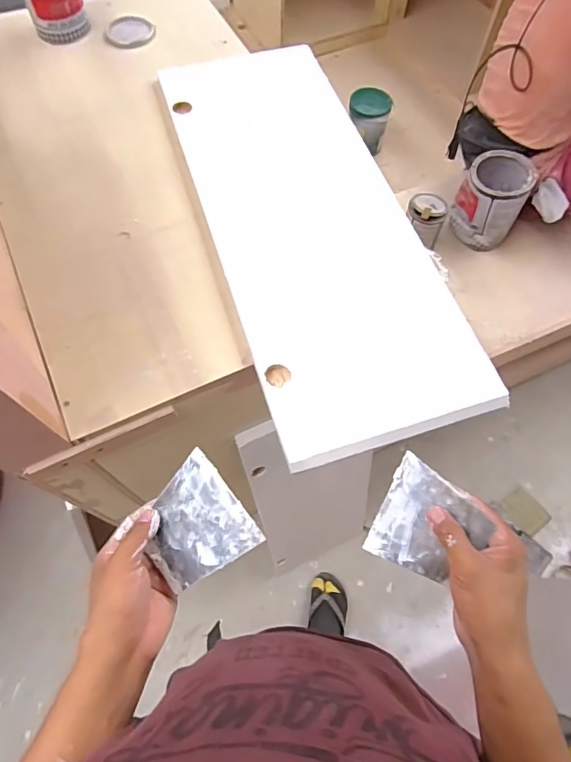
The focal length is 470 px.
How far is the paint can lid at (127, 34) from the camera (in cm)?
93.1
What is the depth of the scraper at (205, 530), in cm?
45.1
